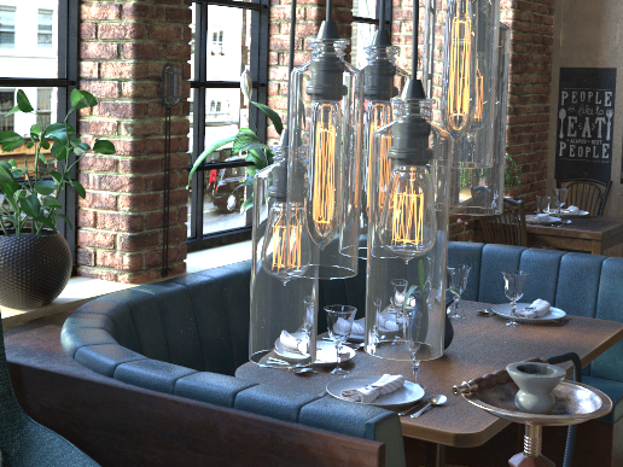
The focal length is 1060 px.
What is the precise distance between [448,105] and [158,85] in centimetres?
263

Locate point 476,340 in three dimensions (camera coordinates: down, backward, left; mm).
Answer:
(360, -3655, -556)

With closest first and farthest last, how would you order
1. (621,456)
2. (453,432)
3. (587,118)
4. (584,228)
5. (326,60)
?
1. (326,60)
2. (453,432)
3. (621,456)
4. (584,228)
5. (587,118)

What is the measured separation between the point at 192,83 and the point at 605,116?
384 cm

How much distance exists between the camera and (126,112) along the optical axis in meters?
3.53

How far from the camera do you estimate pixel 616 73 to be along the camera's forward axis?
7.09m

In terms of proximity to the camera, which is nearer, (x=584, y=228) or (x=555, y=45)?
(x=584, y=228)

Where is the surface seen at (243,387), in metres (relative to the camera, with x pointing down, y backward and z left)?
(0.35, -2.47, 0.16)

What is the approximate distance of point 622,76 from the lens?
707 cm

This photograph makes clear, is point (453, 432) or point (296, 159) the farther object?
point (453, 432)

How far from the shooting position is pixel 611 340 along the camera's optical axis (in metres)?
3.78

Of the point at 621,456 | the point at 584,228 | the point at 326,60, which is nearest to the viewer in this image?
the point at 326,60

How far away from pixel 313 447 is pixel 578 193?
17.7 feet

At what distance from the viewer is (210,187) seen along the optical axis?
14.6ft

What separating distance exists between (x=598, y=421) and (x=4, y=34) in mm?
2548

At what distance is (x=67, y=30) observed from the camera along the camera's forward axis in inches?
142

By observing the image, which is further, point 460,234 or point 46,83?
point 460,234

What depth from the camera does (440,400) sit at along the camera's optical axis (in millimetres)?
2951

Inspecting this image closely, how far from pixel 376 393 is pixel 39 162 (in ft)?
4.70

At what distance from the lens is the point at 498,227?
5942mm

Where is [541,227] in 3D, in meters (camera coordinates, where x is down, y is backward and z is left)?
(-0.04, -6.09, -1.30)

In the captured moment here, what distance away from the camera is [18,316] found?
3.11m

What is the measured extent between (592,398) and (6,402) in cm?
174
